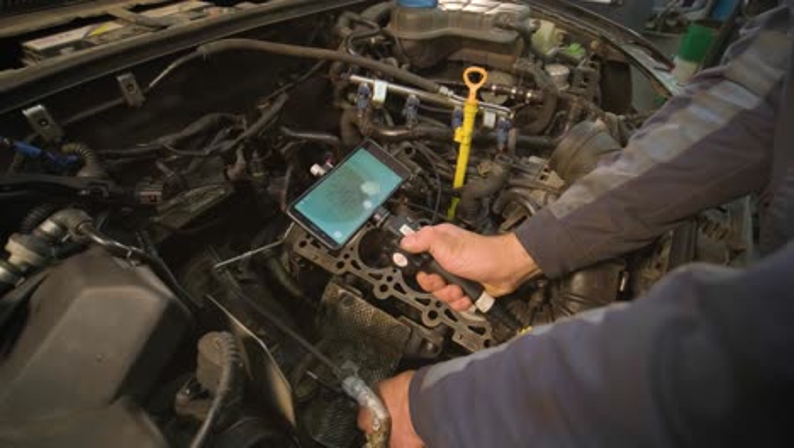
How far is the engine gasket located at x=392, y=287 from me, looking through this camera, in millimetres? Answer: Approx. 645 mm.
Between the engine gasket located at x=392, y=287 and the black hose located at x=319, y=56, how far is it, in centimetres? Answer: Approx. 36.9 cm.
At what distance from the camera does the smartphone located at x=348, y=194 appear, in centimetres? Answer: Approx. 69.0 cm.
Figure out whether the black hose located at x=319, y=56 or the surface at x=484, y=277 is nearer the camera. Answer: The surface at x=484, y=277.
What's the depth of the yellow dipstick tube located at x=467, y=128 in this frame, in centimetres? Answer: Approx. 75.9 cm.
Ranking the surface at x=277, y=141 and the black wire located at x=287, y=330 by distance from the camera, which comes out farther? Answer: The surface at x=277, y=141.
